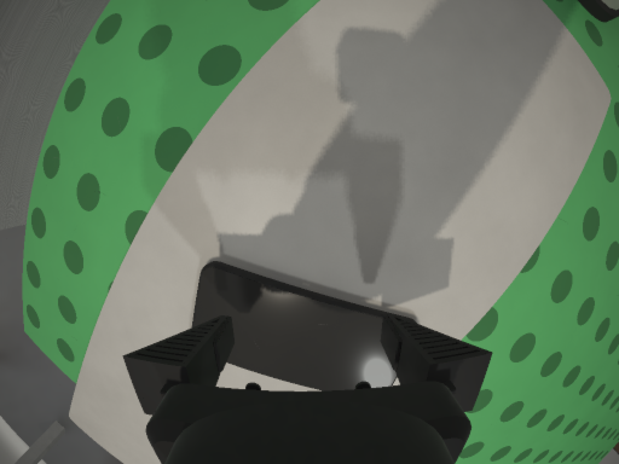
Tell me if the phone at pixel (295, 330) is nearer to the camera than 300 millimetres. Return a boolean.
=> True
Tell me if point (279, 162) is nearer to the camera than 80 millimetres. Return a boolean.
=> False
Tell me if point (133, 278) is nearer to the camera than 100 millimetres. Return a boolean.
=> False
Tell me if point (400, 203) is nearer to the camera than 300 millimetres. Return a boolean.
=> True
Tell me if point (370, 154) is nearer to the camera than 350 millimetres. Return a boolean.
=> True
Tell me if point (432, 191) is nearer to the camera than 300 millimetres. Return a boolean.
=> True
